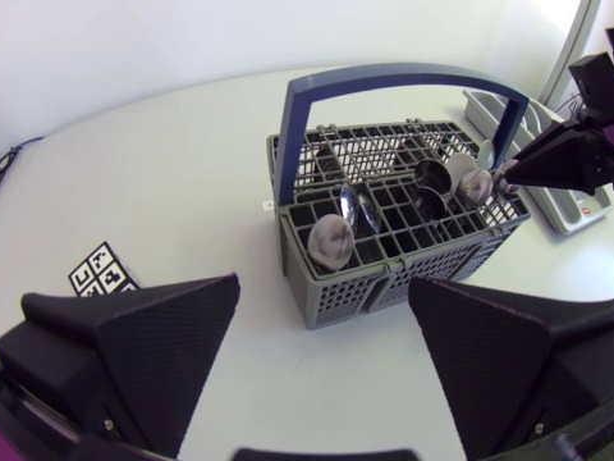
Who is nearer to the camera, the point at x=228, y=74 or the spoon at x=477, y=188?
spoon at x=477, y=188
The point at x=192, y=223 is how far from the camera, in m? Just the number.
0.335
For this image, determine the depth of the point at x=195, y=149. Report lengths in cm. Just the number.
41.2
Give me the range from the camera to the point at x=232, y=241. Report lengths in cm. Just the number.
32.4
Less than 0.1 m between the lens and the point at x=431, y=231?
no
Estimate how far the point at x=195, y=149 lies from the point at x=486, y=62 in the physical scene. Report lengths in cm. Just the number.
97.0
